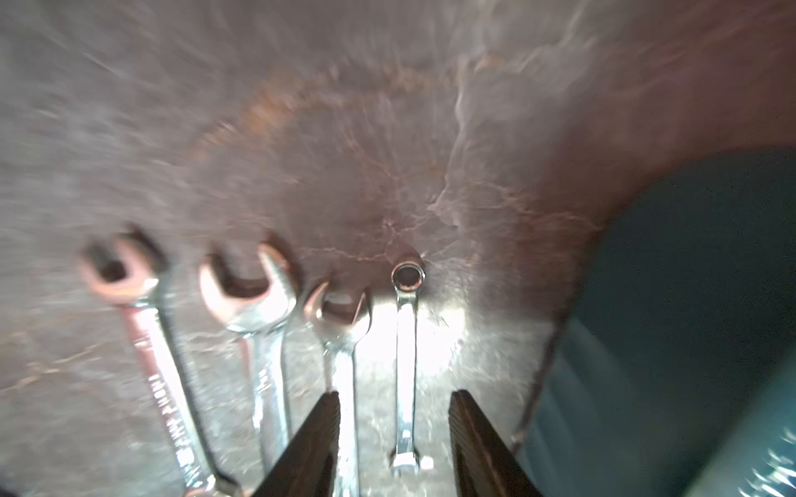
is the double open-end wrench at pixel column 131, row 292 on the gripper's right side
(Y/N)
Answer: N.
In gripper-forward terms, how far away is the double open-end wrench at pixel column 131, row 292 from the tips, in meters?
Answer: Around 0.024 m.
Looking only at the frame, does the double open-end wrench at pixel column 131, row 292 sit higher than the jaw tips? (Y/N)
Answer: Y.
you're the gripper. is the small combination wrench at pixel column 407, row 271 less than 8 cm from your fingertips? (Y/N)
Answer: Y.
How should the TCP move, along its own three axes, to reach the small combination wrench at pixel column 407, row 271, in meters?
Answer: Right 0.005 m, up 0.031 m, forward 0.030 m.
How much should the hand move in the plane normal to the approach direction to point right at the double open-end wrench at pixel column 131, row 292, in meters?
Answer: Left 0.099 m, up 0.026 m.
